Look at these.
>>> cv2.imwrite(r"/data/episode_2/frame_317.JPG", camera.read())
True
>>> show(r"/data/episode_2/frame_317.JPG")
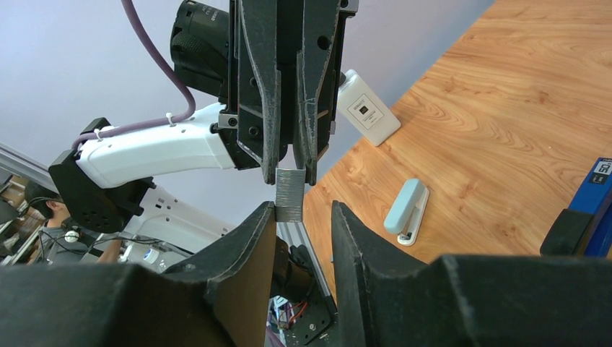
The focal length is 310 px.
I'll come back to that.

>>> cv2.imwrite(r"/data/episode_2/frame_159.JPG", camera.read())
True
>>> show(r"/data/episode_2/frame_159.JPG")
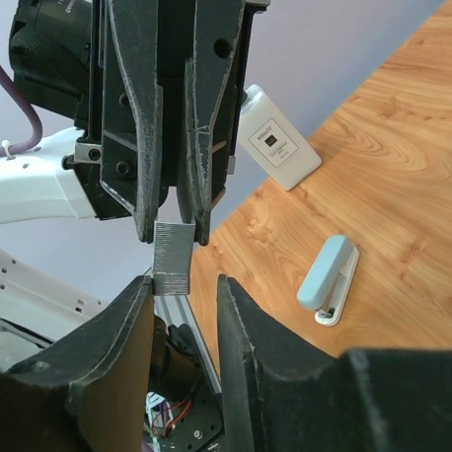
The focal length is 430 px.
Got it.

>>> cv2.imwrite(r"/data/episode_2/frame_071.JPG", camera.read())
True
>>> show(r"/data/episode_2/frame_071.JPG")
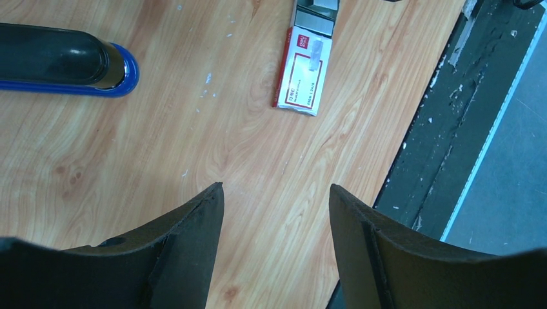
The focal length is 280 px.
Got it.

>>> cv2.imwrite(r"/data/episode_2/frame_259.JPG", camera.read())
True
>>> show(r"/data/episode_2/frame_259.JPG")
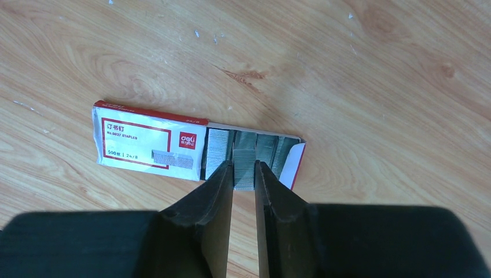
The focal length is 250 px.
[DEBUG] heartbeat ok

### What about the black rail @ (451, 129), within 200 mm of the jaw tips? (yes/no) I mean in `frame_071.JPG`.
No.

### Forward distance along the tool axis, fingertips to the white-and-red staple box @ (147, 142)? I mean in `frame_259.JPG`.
Looks like 12 mm.

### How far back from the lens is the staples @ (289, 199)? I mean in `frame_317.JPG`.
It's about 135 mm away.

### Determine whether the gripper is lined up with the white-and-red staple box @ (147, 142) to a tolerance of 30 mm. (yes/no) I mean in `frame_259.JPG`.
No.

